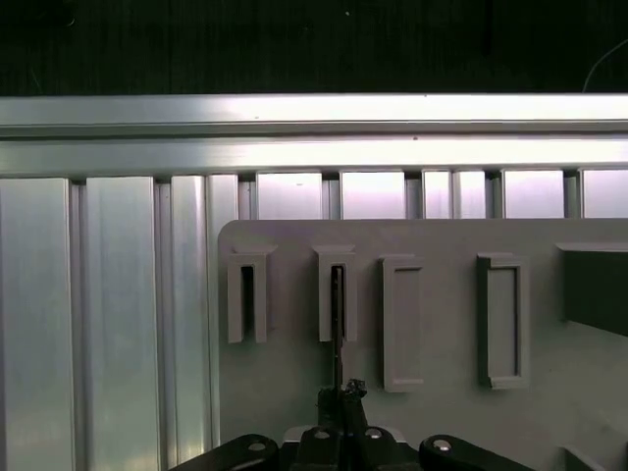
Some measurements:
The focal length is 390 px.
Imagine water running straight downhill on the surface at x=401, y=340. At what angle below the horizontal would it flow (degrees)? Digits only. 8
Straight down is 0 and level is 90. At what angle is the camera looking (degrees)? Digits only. 3
